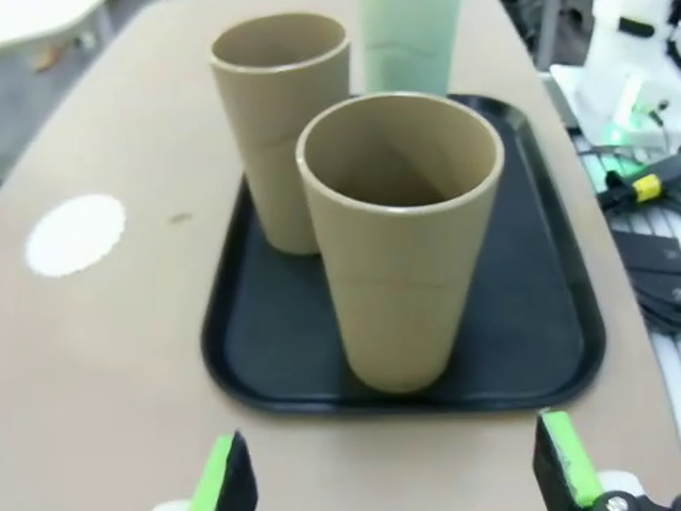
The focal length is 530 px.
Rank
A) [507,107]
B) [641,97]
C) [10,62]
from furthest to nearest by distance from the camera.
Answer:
[10,62]
[641,97]
[507,107]

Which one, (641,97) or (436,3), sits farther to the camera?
(641,97)

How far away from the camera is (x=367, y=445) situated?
29.3 centimetres

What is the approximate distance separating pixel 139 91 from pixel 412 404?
0.504 meters

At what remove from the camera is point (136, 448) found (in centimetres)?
29.7

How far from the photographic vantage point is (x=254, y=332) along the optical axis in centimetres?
34.8

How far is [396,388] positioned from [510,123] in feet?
1.012

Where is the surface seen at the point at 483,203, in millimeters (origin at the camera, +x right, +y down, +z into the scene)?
(55, -20, 198)

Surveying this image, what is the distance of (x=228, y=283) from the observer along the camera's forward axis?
0.370 meters

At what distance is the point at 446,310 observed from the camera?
247 mm

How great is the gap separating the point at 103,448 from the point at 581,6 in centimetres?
298.3

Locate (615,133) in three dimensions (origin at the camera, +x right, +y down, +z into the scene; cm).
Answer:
(40.7, -18.2, 70.1)

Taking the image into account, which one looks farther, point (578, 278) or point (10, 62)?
point (10, 62)

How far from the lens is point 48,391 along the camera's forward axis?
325 mm

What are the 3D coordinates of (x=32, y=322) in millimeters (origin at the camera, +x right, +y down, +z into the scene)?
(-243, 52, 367)

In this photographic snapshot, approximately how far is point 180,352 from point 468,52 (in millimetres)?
490

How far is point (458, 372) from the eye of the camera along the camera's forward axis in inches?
12.48

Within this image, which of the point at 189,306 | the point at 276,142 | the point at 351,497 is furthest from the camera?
the point at 189,306

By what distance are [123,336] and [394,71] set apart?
11.12 inches

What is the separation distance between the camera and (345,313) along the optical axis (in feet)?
0.864

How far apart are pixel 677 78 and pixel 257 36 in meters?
0.682

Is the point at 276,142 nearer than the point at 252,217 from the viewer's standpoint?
Yes

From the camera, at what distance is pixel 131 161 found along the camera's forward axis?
0.496 metres
